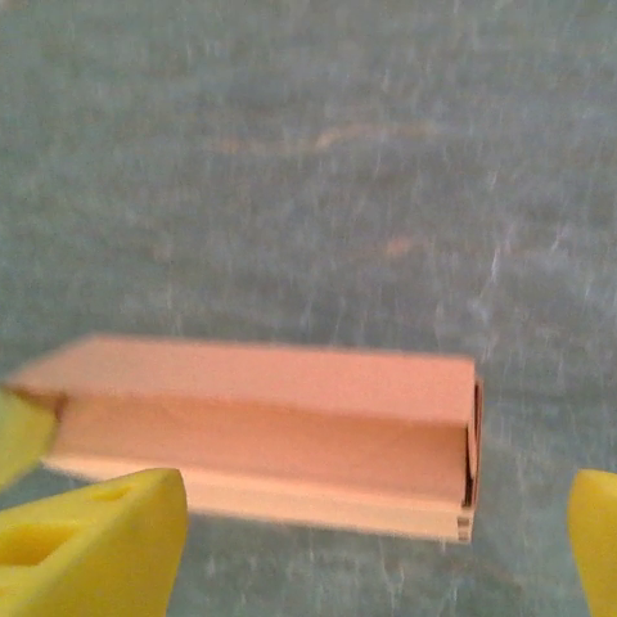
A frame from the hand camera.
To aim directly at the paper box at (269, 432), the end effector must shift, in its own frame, down.
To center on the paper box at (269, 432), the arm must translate left.
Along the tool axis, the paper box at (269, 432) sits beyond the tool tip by 5.6 centimetres.
